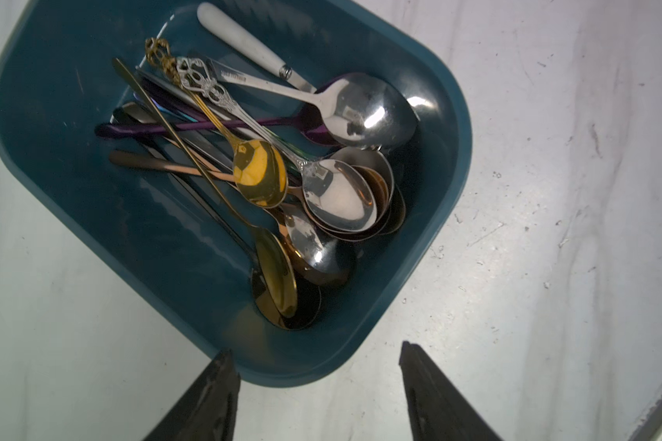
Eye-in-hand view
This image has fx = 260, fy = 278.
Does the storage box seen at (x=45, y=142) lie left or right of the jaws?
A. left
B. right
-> A.
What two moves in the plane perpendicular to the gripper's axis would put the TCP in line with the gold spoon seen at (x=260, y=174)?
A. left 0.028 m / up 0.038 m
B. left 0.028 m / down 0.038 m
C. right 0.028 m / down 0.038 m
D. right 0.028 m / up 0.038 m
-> A.
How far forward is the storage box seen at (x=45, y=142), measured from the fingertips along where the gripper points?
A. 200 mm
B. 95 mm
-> B.
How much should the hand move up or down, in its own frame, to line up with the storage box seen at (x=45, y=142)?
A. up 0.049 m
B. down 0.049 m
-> A.
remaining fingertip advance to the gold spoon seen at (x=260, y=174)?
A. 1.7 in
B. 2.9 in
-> B.
